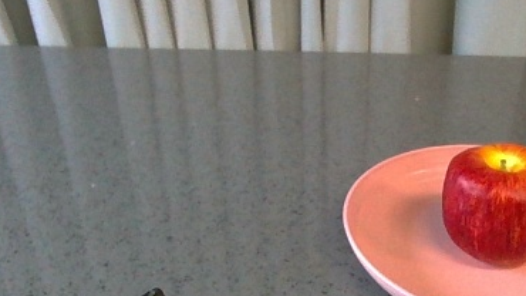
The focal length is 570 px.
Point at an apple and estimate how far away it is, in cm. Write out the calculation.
Position in the image: (501, 187)
Opposite edges: (501, 144), (501, 266)
Apparent size = 266 - 144 = 122 px
True size ≈ 7.2 cm
Distance = focal length · true size / apparent size = 570 · 7.2 / 122 = 33.6 cm
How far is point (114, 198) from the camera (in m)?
0.421
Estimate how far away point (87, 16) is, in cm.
73.9
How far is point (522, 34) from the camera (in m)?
0.725
